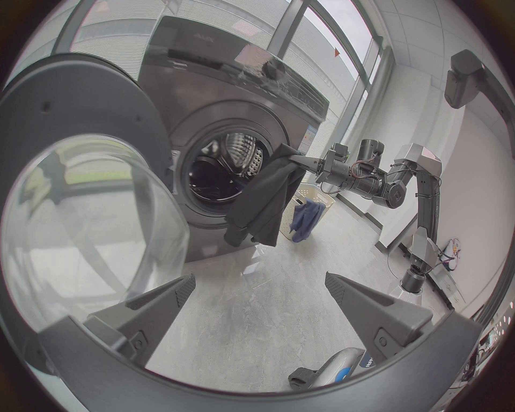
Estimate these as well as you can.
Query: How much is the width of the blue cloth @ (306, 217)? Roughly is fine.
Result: About 0.16 metres.
